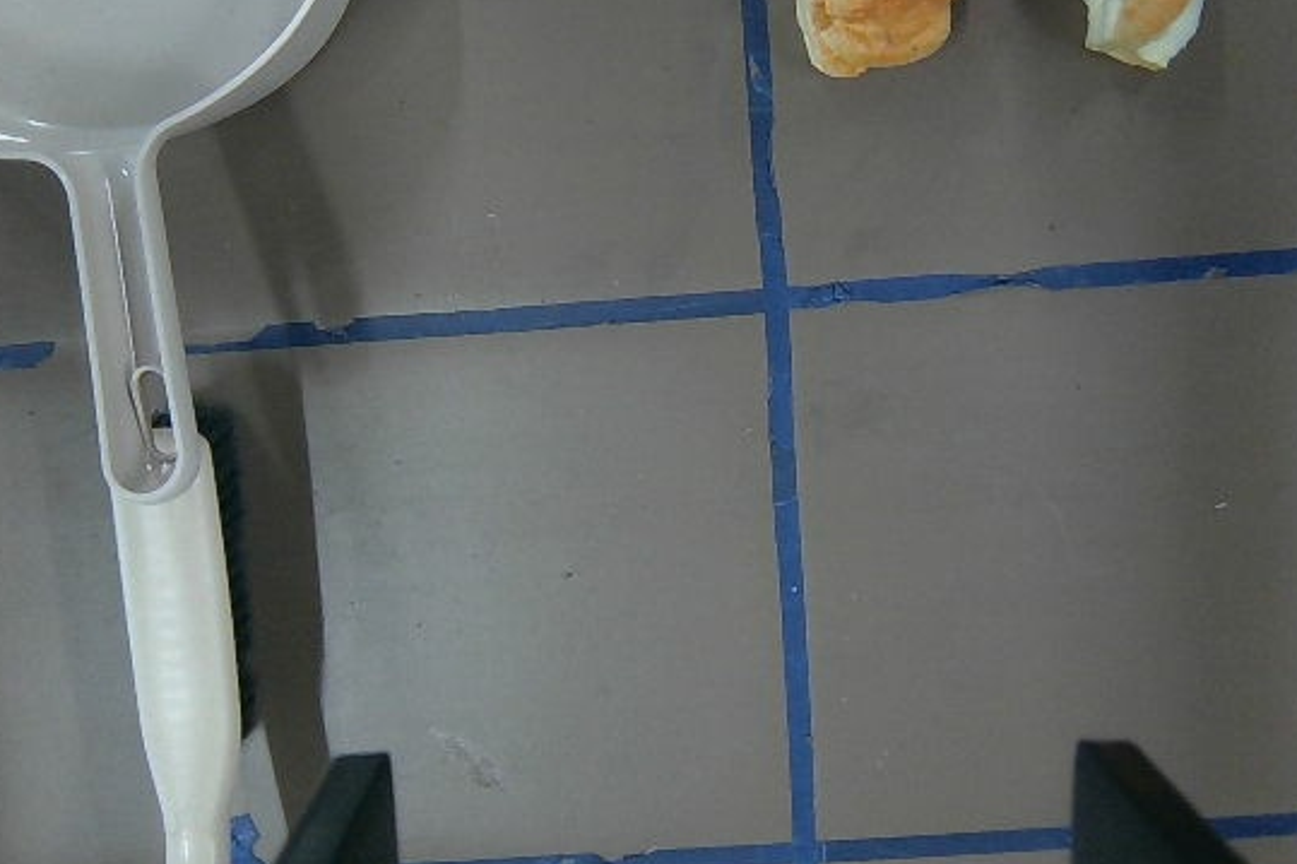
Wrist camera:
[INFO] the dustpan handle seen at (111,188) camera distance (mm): 398
